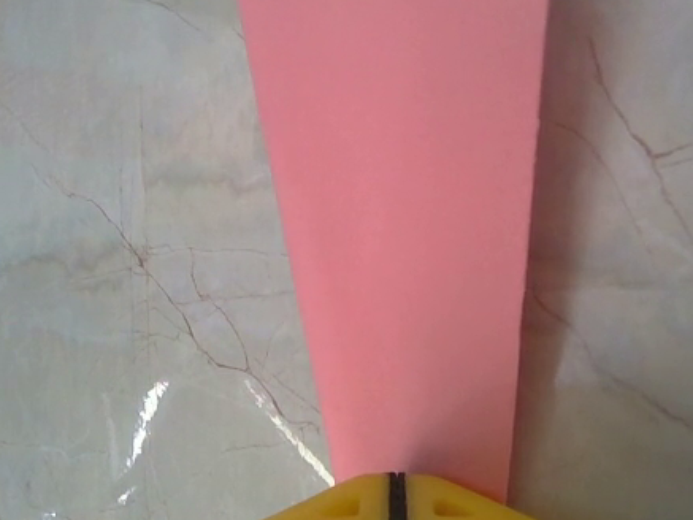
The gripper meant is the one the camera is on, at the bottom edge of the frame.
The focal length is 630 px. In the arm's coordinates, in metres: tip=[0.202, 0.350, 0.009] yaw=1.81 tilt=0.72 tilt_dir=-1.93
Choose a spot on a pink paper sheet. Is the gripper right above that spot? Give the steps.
Pink paper sheet: pixel (392, 8)
Spot straight below the gripper: (414, 502)
Gap right in the image ≈ 0.001 m
Gap up in the image ≈ 0.072 m
Image right, in the arm's axes = (cos(yaw), sin(yaw)) = (cos(1.81), sin(1.81)) = (-0.237, 0.972)
Image up, in the arm's axes = (-sin(yaw), cos(yaw)) = (-0.972, -0.237)
Move = gap right * image right + gap up * image up = 0.001 * (-0.237, 0.972) + 0.072 * (-0.972, -0.237) = (-0.070, -0.016) m
New position = tip + move = (0.202, 0.350) + (-0.070, -0.016) = (0.132, 0.334) m
Length of the move = sqrt((-0.070)^2 + (-0.016)^2) = 0.072 m
Lined up (within 0.02 m)? 0.072 >= 0.02, so no
